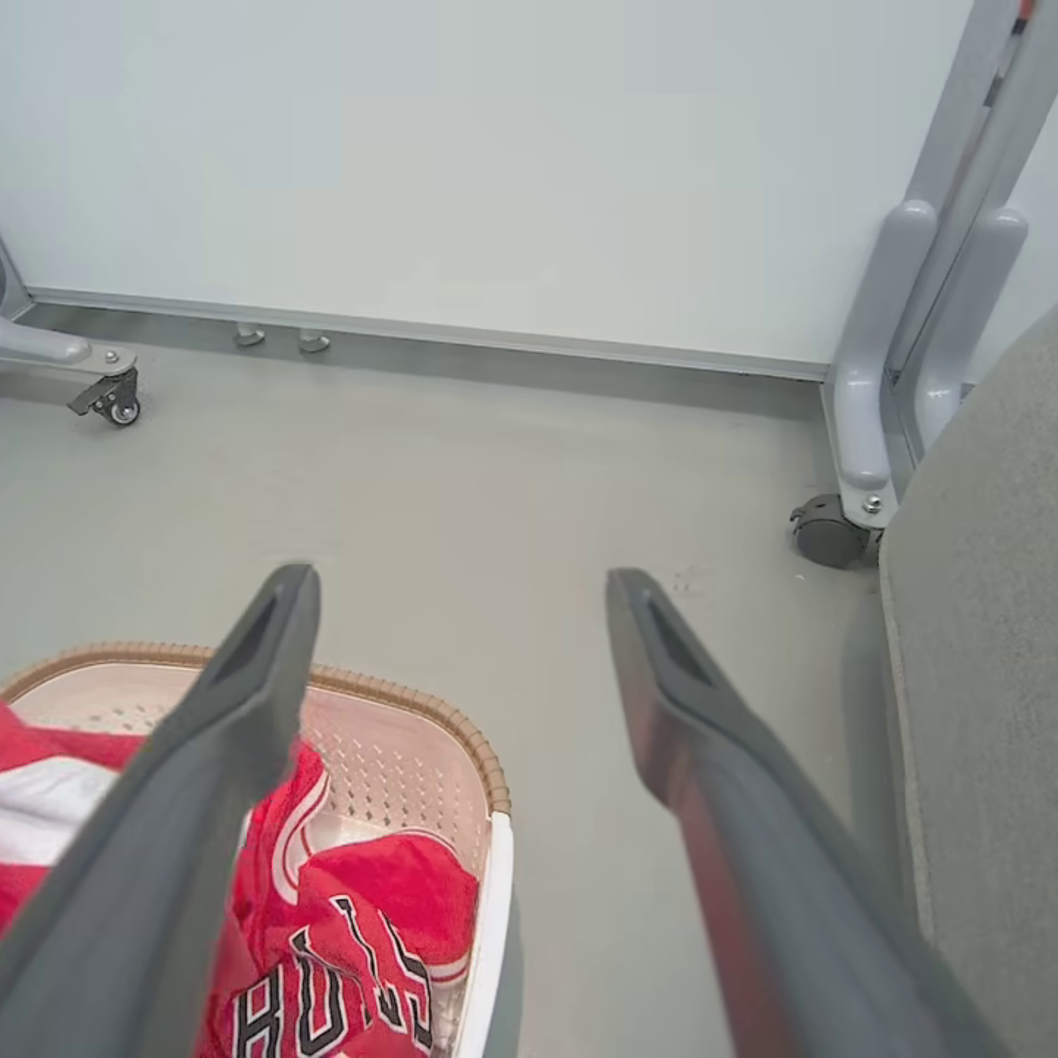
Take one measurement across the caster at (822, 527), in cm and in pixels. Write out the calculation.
Real size: about 6.2 cm
Endpoints: (802, 506), (854, 562)
Apparent size = sqrt((854 - 802)^2 + (562 - 506)^2) = 76 px
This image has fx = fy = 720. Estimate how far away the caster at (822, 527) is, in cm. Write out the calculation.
Distance = focal length * real size / apparent size = 720 * 6.2 / 76 = 58.7 cm
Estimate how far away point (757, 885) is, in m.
0.06
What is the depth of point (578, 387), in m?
0.81
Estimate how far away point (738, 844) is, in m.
0.07
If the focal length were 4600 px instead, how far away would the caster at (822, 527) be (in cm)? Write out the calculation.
Distance = focal length * real size / apparent size = 4600 * 6.2 / 76 = 375.3 cm
